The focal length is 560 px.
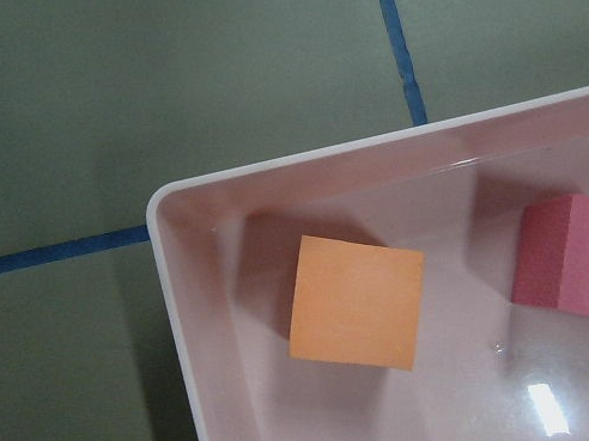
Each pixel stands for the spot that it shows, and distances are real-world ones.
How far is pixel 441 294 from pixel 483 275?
2.9 centimetres

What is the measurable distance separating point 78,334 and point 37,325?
0.025m

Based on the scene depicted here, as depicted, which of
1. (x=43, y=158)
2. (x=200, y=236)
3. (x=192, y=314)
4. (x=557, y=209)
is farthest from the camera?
(x=43, y=158)

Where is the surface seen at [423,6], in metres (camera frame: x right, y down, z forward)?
(0.084, -0.140, 0.358)

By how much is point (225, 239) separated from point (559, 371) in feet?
0.718

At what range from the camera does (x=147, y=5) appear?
36.0 centimetres

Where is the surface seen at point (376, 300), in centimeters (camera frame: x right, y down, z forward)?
(4.1, 4.1, 28.0)

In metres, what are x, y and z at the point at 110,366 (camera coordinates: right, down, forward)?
(-0.109, 0.087, 0.339)

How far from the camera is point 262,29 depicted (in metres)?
0.358

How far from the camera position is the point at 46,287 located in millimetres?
344

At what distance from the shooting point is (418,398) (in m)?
0.333

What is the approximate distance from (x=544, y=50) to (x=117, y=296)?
0.312m

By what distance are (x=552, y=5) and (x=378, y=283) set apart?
0.753ft

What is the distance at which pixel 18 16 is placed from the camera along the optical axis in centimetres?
36.0

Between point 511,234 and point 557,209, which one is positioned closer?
point 557,209

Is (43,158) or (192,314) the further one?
(43,158)

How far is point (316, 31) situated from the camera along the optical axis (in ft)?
1.172

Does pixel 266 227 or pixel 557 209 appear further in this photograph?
pixel 266 227

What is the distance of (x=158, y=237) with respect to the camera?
24.3 centimetres

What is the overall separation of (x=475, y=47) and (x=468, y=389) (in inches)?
8.52

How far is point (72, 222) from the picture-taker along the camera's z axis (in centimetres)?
34.7

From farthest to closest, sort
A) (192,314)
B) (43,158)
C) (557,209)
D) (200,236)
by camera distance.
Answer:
(43,158), (200,236), (557,209), (192,314)

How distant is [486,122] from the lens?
25.5 cm
